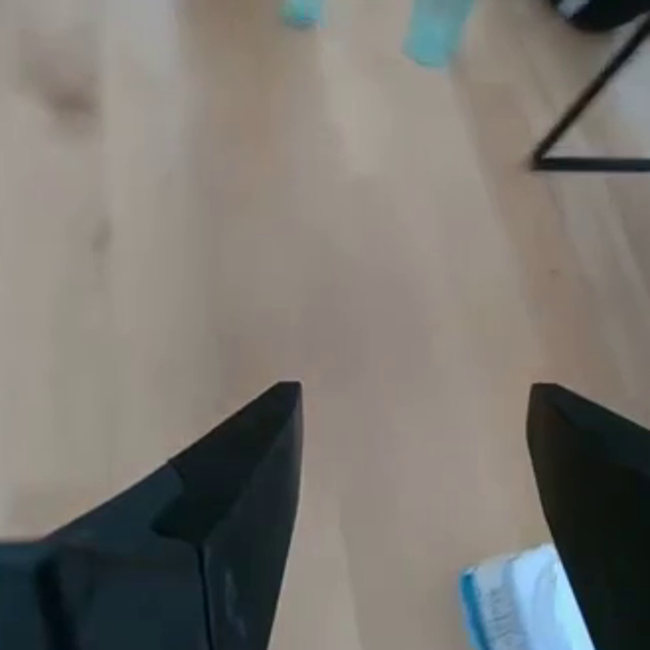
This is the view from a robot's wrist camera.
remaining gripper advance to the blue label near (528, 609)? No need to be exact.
9 centimetres
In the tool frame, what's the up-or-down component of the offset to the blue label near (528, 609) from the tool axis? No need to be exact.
14 centimetres down
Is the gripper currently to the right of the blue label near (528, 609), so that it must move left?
no
